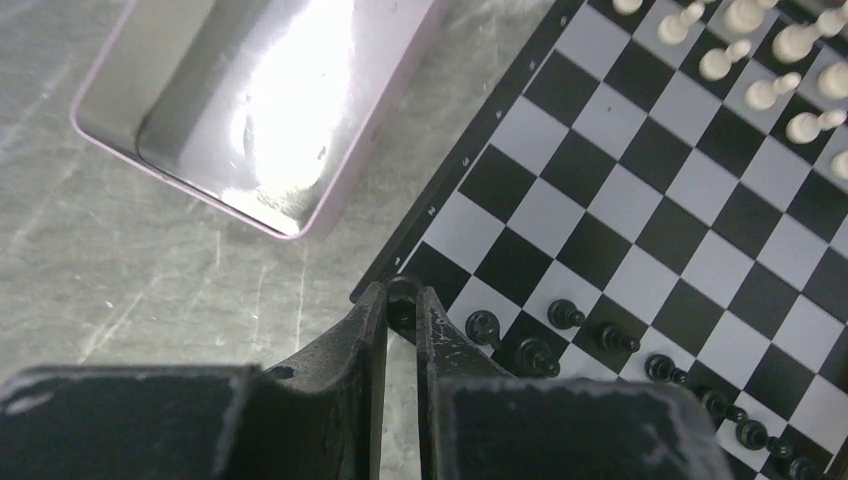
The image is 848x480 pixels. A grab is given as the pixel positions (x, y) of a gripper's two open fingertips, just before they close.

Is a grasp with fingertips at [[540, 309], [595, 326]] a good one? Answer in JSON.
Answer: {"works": true}

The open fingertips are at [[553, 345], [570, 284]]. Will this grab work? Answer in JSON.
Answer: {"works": true}

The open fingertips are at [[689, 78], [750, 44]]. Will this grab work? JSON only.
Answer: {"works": true}

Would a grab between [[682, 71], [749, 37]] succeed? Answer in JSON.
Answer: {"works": true}

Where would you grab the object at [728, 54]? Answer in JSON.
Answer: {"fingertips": [[695, 95], [742, 26]]}

